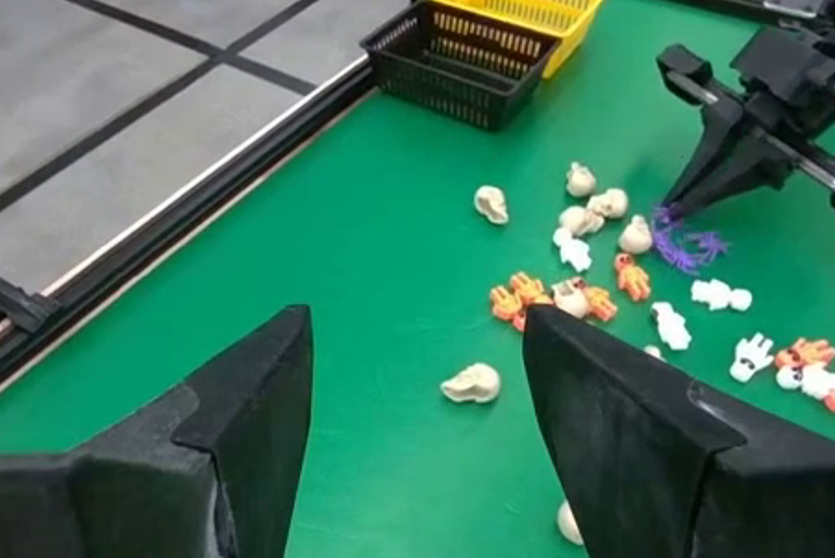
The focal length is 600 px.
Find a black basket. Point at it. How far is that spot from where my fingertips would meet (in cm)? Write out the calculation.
Where the fingertips would meet: at (419, 334), depth: about 11.0 cm
Black basket: at (441, 47), depth: about 60.1 cm
Ahead = object depth - fingertip depth = 60.1 - 11.0 = 49.1 cm
Right of the fingertips: about 6.8 cm
Down from the fingertips: about -20.1 cm
Total distance = sqrt(ahead^2 + right^2 + down^2) = sqrt(49.1^2 + 6.8^2 + (-20.1)^2) = 53.5 cm
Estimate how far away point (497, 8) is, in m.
0.64
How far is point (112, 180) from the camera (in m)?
1.64
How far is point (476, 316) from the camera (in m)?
0.39
